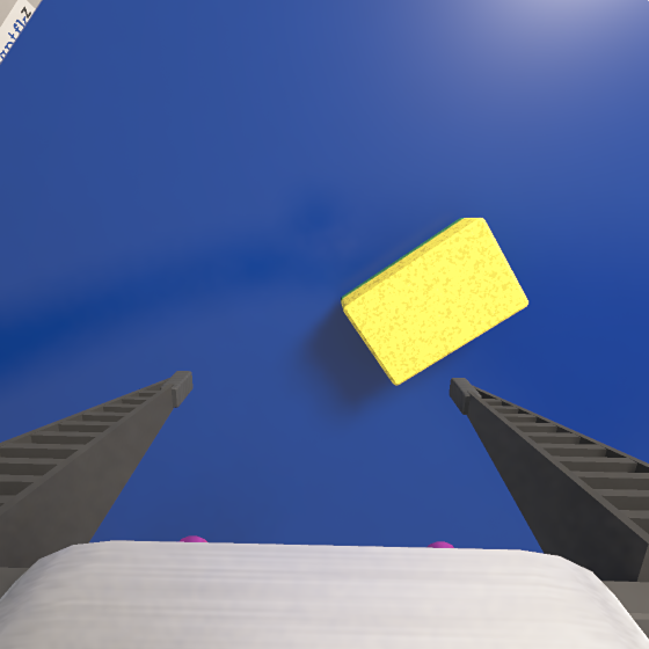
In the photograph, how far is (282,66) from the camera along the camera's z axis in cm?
21.0

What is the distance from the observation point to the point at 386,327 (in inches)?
8.64

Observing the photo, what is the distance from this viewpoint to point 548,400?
270 millimetres

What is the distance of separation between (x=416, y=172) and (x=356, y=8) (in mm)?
90

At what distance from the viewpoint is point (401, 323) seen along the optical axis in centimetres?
21.9

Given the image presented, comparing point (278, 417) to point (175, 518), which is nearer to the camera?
point (278, 417)

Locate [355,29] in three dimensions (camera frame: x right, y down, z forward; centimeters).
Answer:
(1.7, -15.9, 20.6)

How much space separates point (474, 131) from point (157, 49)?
0.597ft

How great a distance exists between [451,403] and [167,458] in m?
0.206

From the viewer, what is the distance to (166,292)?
243 millimetres

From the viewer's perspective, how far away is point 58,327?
0.247 m

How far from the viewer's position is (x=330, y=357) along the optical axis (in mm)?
257

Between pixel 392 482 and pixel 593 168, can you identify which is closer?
pixel 593 168

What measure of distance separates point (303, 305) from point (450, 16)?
17.9 centimetres

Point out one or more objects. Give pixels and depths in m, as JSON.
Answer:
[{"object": "sponge", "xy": [435, 299], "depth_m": 0.216}]

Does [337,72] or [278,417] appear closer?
[337,72]

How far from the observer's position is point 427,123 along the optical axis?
0.220 metres

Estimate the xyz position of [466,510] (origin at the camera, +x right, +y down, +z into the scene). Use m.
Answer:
(0.109, 0.143, 0.293)
